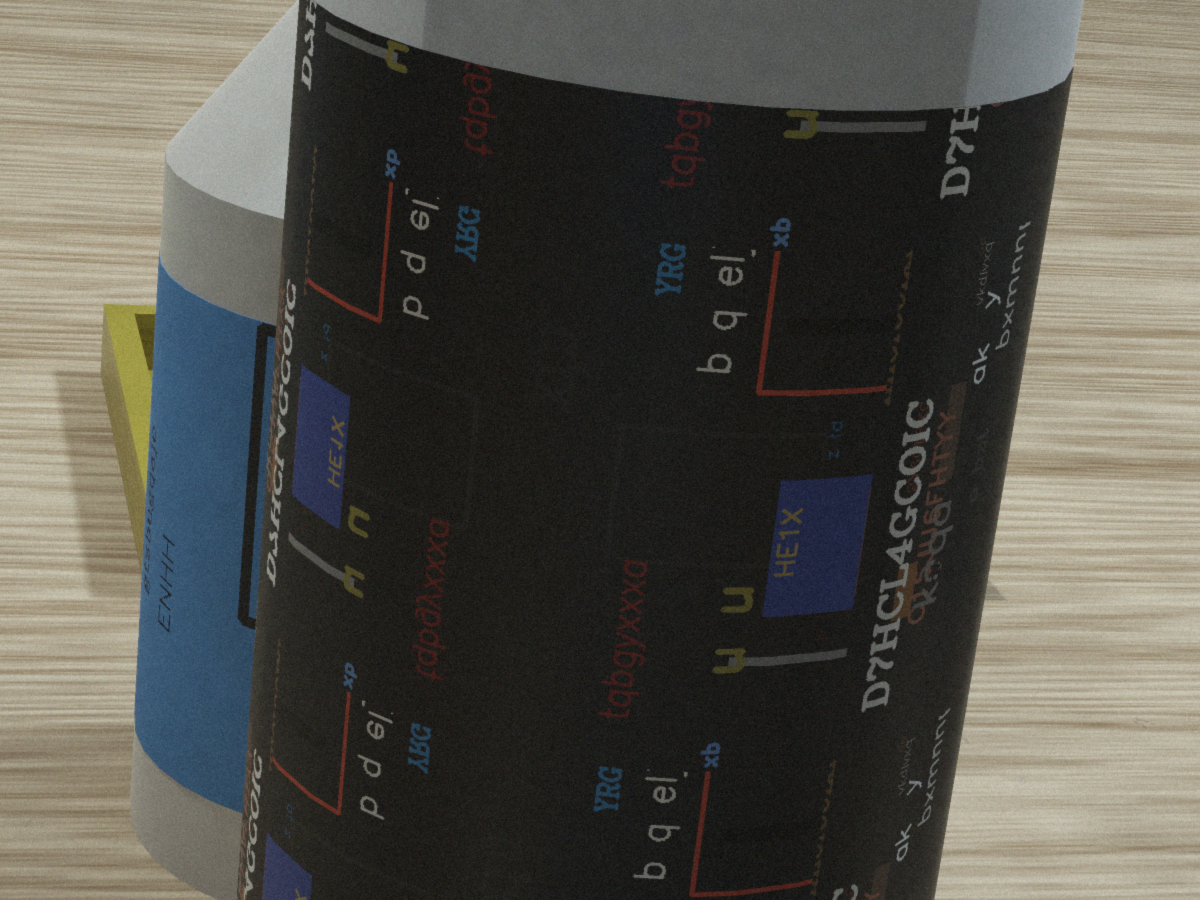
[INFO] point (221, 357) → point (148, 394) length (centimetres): 18
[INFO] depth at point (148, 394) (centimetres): 55
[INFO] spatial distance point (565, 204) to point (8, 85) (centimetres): 62
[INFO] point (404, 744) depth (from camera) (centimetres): 27
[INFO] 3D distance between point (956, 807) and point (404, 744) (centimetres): 20
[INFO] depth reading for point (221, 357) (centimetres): 38
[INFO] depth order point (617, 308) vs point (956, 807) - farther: point (956, 807)
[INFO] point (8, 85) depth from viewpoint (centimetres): 83
